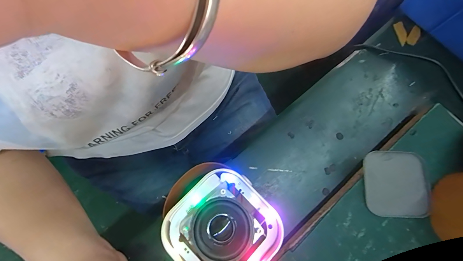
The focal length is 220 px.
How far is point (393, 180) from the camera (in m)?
0.228
